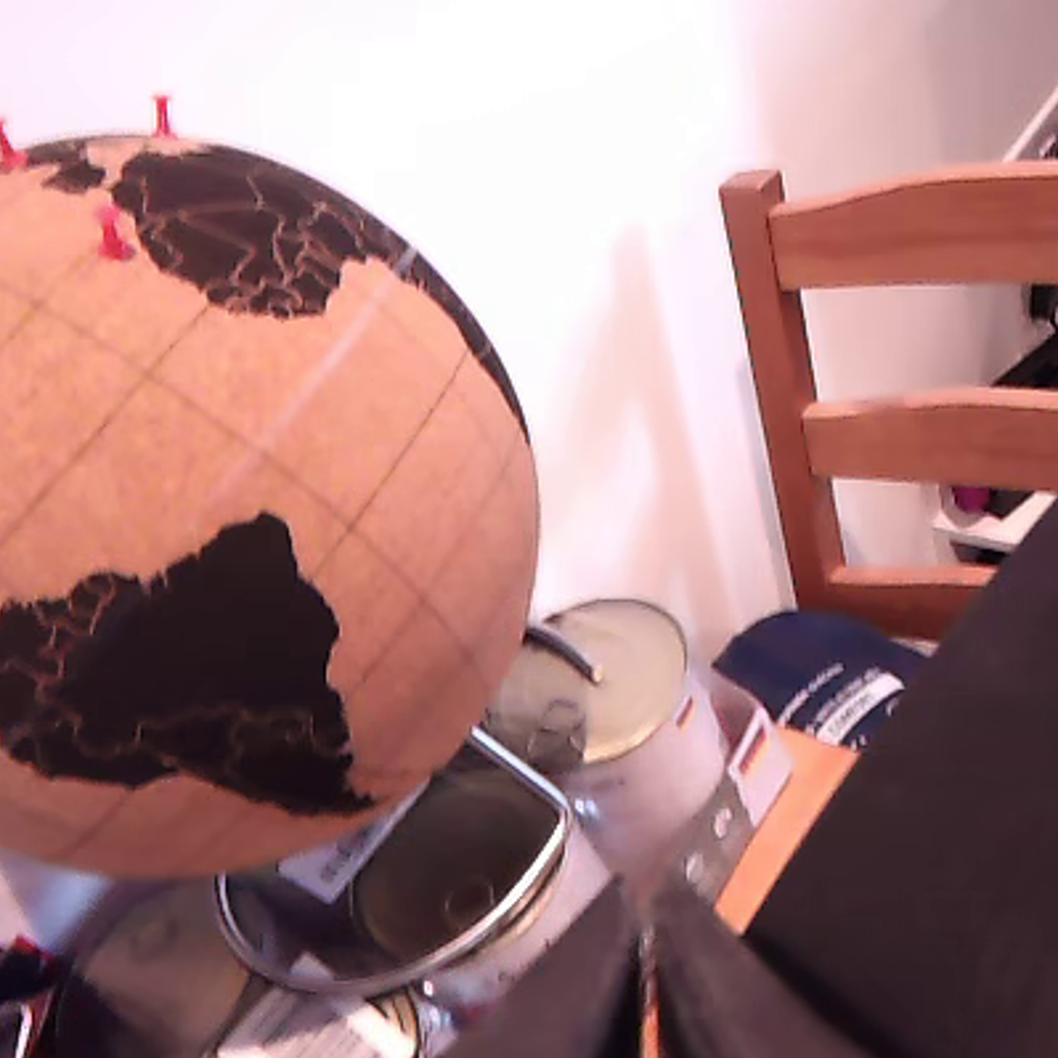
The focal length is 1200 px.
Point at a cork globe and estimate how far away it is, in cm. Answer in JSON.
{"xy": [139, 507], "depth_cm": 30.3}
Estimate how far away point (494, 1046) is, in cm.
9.3
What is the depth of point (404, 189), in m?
0.62
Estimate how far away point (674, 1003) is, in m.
0.11
